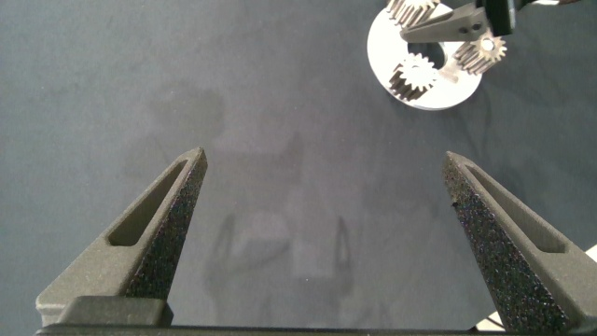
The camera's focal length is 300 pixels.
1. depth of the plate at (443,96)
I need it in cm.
29.1
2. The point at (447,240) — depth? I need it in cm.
27.9
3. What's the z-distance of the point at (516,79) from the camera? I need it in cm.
33.2
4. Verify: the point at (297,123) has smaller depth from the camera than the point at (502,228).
no
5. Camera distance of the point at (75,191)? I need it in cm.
23.8
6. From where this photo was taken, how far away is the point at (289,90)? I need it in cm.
28.6
